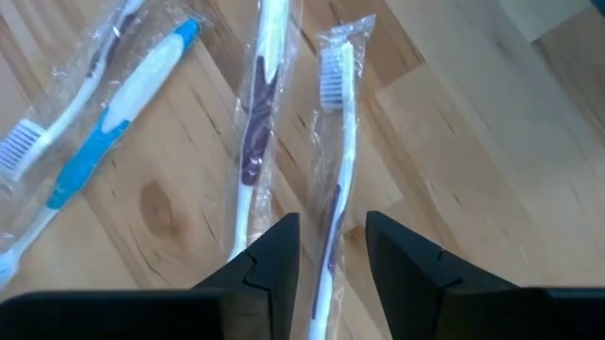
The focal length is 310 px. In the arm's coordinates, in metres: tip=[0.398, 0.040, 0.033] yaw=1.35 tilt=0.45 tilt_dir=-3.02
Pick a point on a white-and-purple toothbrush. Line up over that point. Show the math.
White-and-purple toothbrush: pixel (346, 168)
Going straight down, the gripper lands at: (342, 215)
Gap right in the picture: about 0.001 m
Gap up in the picture: about 0.021 m
Picture right, in the arm's axes = (cos(yaw), sin(yaw)) = (cos(1.35), sin(1.35)) = (0.219, 0.976)
Picture up, in the arm's axes = (-sin(yaw), cos(yaw)) = (-0.976, 0.219)
Move = gap right * picture right + gap up * picture up = 0.001 * (0.219, 0.976) + 0.021 * (-0.976, 0.219) = (-0.020, 0.006) m
New position = tip + move = (0.398, 0.040) + (-0.020, 0.006) = (0.378, 0.046) m
Length of the move = sqrt((-0.020)^2 + 0.006^2) = 0.021 m
Lined up before the move (within 0.02 m)? 0.021 >= 0.02, so no
